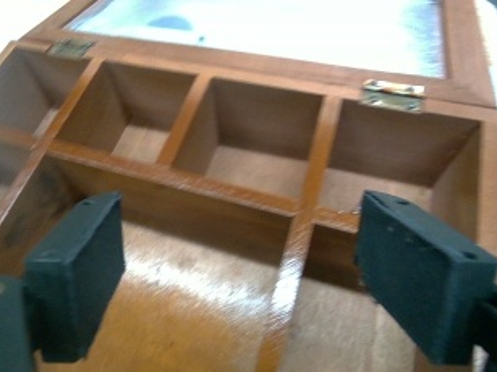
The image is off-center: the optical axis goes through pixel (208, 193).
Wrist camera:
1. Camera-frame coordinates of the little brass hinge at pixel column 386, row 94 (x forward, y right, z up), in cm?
(15.8, 8.0, 4.5)
